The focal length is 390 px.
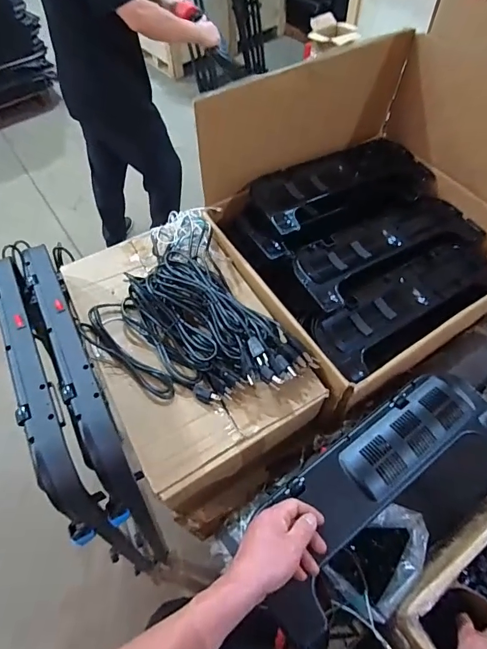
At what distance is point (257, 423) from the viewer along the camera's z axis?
2.245ft

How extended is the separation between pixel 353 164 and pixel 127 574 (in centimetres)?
138.6

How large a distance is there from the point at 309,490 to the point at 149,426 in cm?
28.5

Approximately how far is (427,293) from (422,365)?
0.551 ft

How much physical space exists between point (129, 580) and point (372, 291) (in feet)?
3.783

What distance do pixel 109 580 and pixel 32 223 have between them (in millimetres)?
1798

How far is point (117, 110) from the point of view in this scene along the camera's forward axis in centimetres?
154.3

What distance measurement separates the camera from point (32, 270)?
67.9 cm

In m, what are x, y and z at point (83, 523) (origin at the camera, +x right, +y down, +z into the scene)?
(-0.251, 0.309, 0.633)

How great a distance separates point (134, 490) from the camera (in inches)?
26.86

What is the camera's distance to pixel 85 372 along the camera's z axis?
57.9 cm

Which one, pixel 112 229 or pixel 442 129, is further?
pixel 112 229

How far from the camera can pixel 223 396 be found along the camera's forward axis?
72.1 cm

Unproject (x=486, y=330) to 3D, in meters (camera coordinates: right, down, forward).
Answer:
(0.507, 0.010, 0.831)

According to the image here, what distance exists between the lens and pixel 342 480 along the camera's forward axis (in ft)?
2.078

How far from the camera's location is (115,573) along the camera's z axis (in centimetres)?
129.9

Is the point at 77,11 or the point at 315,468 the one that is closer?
the point at 315,468

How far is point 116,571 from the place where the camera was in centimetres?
130.1

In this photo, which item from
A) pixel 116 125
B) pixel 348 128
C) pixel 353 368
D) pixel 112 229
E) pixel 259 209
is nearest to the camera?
pixel 353 368

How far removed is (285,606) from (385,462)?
25.0cm

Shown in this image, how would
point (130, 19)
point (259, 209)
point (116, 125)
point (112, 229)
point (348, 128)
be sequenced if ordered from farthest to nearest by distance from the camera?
point (112, 229)
point (116, 125)
point (130, 19)
point (348, 128)
point (259, 209)

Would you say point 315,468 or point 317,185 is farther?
point 317,185

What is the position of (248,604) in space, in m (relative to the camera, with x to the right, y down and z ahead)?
(0.005, 0.335, 0.498)
